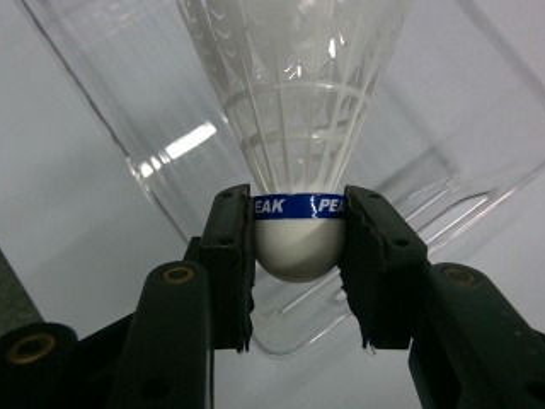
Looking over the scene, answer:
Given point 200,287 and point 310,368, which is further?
point 310,368

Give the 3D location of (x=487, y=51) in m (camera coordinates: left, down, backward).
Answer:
(-0.141, -0.100, -0.244)

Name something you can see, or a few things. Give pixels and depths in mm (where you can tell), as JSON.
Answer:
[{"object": "clear plastic tray", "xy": [530, 161]}, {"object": "white feathered shuttlecock", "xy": [302, 103], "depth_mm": 87}]

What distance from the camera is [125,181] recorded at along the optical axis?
0.21 m

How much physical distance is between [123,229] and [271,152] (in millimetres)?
147

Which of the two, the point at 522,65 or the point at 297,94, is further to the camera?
the point at 522,65

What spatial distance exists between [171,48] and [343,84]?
0.569 ft

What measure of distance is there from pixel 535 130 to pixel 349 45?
216mm

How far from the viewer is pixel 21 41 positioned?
0.22m

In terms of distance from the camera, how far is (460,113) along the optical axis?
235 mm

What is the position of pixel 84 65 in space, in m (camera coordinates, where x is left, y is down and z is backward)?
(0.113, -0.084, -0.218)

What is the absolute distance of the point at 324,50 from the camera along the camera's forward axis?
83mm

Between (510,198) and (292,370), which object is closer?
(292,370)

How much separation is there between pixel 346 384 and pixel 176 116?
180 millimetres

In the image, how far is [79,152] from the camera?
0.21 m

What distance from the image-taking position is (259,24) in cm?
8.0

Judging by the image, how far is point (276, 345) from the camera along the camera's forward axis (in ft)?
0.67

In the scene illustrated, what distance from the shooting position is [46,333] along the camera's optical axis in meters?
0.06
